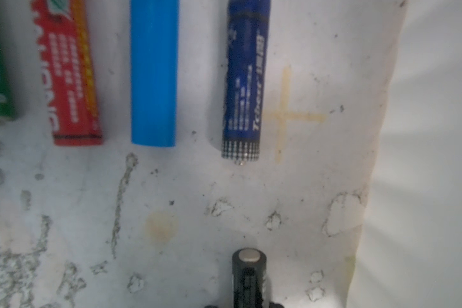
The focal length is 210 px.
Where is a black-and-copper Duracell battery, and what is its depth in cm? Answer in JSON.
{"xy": [248, 258], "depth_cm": 8.3}
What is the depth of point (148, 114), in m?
0.065
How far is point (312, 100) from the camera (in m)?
0.080
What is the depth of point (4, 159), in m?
0.075
